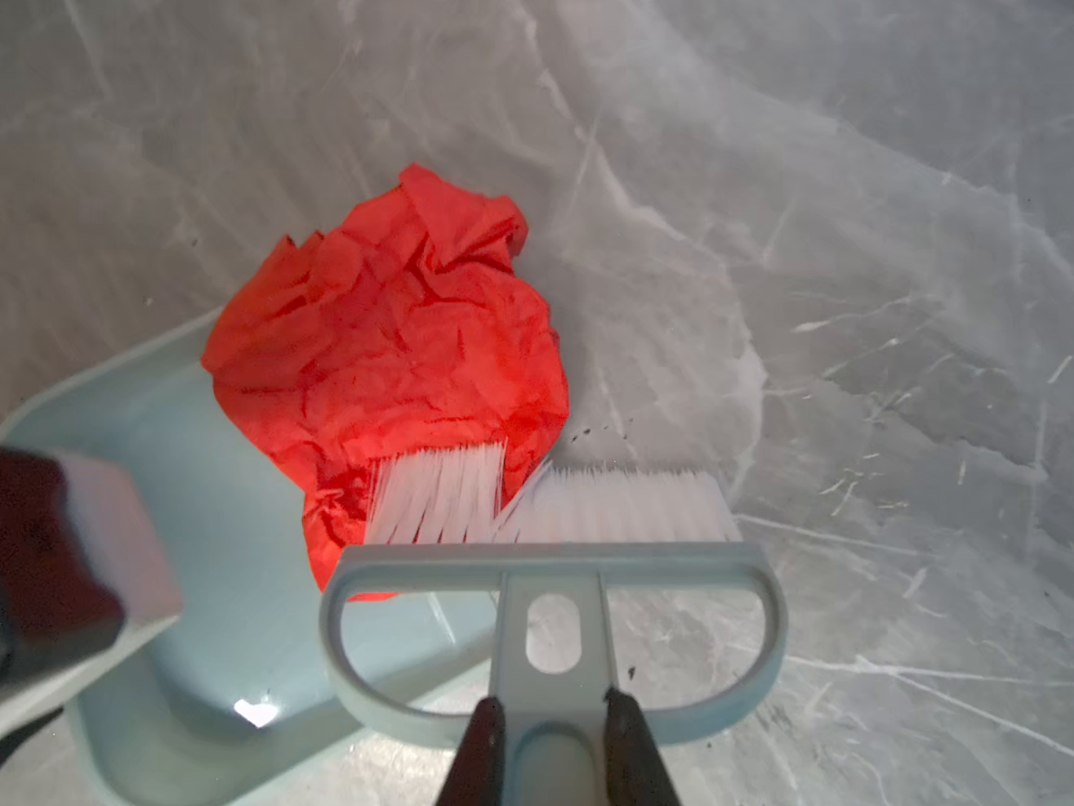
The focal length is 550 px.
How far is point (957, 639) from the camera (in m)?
0.18
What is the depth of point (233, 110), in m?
0.18
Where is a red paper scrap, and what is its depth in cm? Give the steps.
Pixel: (401, 342)
Endpoints: (263, 453), (543, 299)
Size in the image = √((543 - 263)² + (453 - 299)²) = 320 px
Physical size ≈ 9.3 cm
Depth = focal length × physical size / size in the image = 550 × 9.3 / 320 = 16.0 cm
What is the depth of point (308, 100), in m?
0.18
